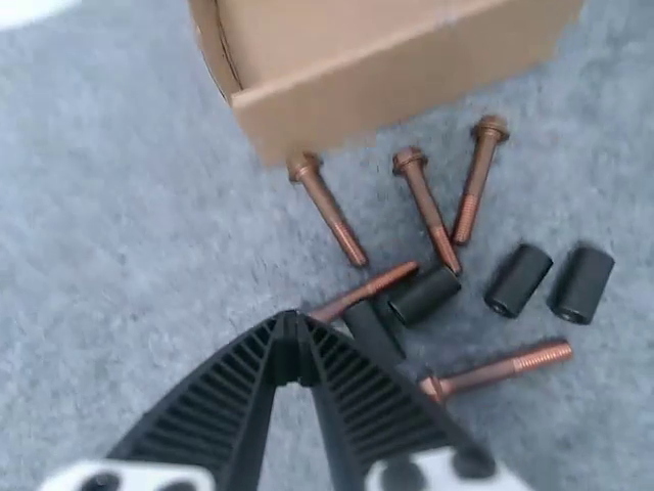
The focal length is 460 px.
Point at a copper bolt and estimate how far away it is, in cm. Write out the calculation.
Pixel: (492, 130)
Edges: (453, 229), (497, 116)
Apparent span = √((497 − 453)² + (229 − 116)²) = 121 px
Real span ≈ 6.8 cm
Depth = focal length × real span / apparent span = 460 × 6.8 / 121 = 25.9 cm
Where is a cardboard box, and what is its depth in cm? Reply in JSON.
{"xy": [312, 74], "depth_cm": 22.0}
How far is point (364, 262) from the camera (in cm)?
24.8
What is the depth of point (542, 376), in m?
0.222
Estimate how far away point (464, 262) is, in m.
0.246
